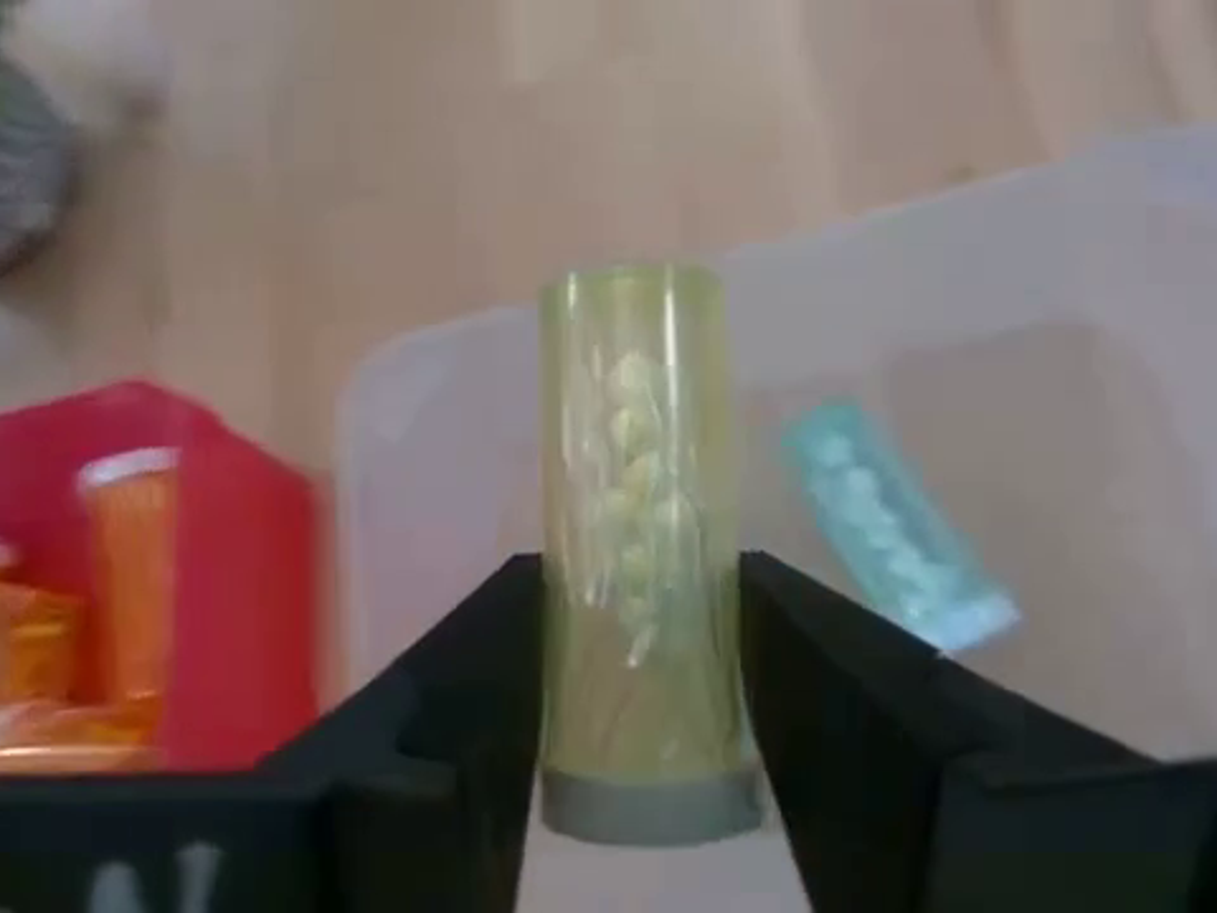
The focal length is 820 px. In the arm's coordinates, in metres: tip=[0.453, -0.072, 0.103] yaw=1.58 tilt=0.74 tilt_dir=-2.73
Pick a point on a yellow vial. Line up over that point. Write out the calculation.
Yellow vial: at (637, 564)
Where the gripper would land: (655, 594)
Gap right in the image ≈ 0.002 m
Gap up in the image ≈ 0.001 m
Image right, in the arm's axes = (cos(yaw), sin(yaw)) = (cos(1.58), sin(1.58)) = (-0.009, 1.000)
Image up, in the arm's axes = (-sin(yaw), cos(yaw)) = (-1.000, -0.009)
Move = gap right × image right + gap up × image up = 0.002 × (-0.009, 1.000) + 0.001 × (-1.000, -0.009) = (-0.001, 0.002) m
New position = tip + move = (0.453, -0.072) + (-0.001, 0.002) = (0.452, -0.070) m
Distance to move = √((-0.001)² + 0.002²) = 0.002 m
Lined up to begin with (within 0.02 m)? 0.002 < 0.02, so yes
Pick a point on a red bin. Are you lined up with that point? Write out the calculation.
Red bin: at (224, 518)
Where the gripper would land: (655, 594)
Gap right in the image ≈ -0.128 m
Gap up in the image ≈ 0.033 m
Image right, in the arm's axes = (cos(yaw), sin(yaw)) = (cos(1.58), sin(1.58)) = (-0.009, 1.000)
Image up, in the arm's axes = (-sin(yaw), cos(yaw)) = (-1.000, -0.009)
Move = gap right × image right + gap up × image up = -0.128 × (-0.009, 1.000) + 0.033 × (-1.000, -0.009) = (-0.032, -0.128) m
New position = tip + move = (0.453, -0.072) + (-0.032, -0.128) = (0.421, -0.200) m
Distance to move = √((-0.032)² + (-0.128)²) = 0.132 m
Lined up (within 0.02 m)? 0.132 ≥ 0.02, so no
